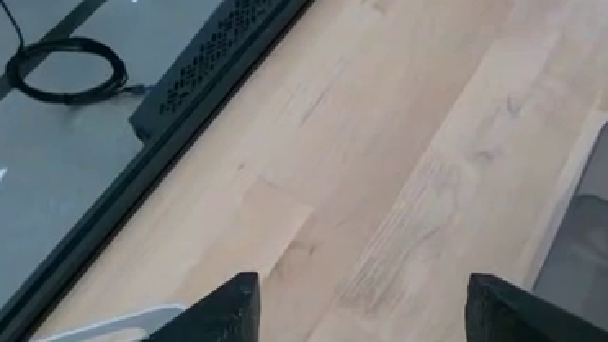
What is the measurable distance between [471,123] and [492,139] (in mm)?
21

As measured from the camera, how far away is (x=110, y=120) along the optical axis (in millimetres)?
1508

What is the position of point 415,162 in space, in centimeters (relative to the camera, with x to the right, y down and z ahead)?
(8.4, -0.6, 39.8)

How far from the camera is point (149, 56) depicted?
1.62 metres

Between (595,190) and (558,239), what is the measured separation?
0.154ft

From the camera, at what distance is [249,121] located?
1.400 ft

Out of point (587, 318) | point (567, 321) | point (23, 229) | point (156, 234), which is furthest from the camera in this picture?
point (23, 229)

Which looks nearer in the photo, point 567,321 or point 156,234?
point 567,321

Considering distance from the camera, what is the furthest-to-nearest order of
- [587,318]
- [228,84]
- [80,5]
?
[80,5] → [228,84] → [587,318]

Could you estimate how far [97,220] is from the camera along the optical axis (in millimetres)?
374

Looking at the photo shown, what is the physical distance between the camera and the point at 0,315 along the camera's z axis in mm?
342

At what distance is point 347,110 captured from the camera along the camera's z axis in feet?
1.40

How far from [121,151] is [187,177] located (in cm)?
112.6

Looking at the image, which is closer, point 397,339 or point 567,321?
point 567,321

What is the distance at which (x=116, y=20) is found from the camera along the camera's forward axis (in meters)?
1.71

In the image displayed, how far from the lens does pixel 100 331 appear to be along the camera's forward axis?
274mm

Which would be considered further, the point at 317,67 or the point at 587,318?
the point at 317,67

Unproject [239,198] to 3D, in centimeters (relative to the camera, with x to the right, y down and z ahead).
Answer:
(-4.8, 2.1, 39.4)

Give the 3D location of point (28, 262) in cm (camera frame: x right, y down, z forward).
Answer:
(-68.4, 22.8, 130.6)

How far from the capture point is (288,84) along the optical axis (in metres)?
0.44

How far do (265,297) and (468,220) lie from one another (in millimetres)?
152

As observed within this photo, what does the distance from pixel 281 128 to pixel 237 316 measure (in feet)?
1.12

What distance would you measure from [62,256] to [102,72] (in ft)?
4.31
